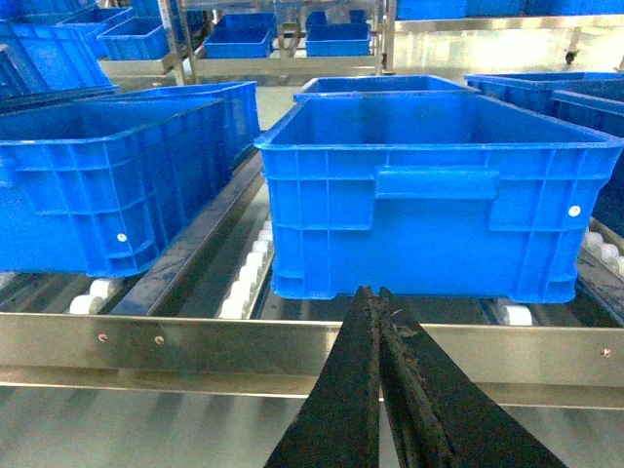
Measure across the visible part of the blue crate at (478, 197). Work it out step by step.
Actual size ≈ 29.2 cm
Edge pixels: (270, 194), (595, 199)
Size in the image = √((595 - 270)² + (199 - 194)²) = 325 px
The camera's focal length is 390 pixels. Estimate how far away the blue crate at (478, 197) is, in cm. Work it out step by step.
Depth = focal length × actual size / size in the image = 390 × 29.2 / 325 = 35.0 cm
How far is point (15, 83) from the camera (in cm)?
85.3
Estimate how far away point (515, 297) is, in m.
0.389
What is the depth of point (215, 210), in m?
0.618
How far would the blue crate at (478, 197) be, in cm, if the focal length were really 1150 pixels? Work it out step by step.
Depth = focal length × actual size / size in the image = 1150 × 29.2 / 325 = 103.3 cm
